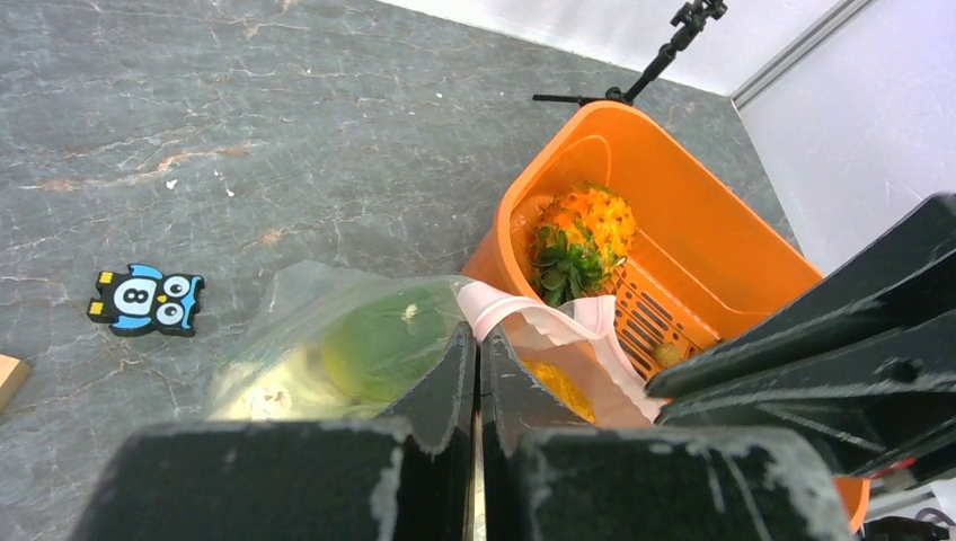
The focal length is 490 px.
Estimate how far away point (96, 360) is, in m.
0.354
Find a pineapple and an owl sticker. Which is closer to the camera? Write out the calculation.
Pineapple: at (585, 233), depth ≈ 46.6 cm
Owl sticker: at (148, 301), depth ≈ 36.8 cm
Depths: 36.8 < 46.6
Answer: owl sticker
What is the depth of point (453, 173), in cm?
57.1
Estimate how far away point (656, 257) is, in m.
0.583
